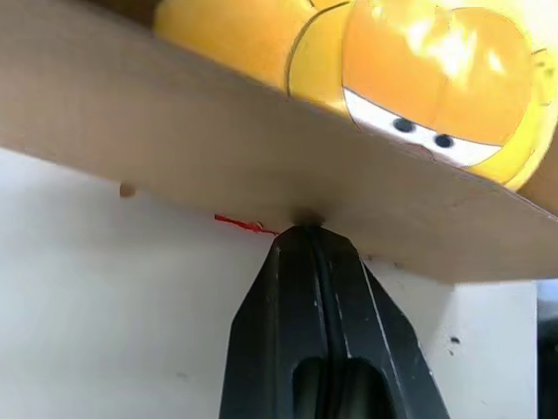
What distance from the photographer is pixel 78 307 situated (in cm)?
9.7

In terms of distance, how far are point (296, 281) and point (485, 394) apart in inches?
4.13

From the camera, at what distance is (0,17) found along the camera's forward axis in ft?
0.187

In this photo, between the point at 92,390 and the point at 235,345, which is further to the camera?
the point at 92,390

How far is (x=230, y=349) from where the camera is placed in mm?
60

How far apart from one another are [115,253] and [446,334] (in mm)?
111

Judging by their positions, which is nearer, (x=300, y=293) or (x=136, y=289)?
(x=300, y=293)

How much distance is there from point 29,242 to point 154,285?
33mm

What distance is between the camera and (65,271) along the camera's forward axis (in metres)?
0.099

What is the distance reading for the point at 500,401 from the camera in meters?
0.132

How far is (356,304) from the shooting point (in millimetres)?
66

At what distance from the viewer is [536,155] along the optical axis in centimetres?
9.9

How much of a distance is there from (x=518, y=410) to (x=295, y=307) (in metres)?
0.118

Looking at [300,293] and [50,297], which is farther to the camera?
[50,297]

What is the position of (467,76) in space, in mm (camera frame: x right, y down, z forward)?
(41, -29, 85)

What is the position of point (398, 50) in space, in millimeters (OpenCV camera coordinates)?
(24, -33, 80)

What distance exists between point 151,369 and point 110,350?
0.011 m

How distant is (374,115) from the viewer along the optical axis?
81 mm

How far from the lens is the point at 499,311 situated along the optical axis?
5.79 inches

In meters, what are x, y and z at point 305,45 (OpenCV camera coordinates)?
(0.005, -0.033, 0.077)

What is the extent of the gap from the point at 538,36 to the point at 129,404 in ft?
0.446
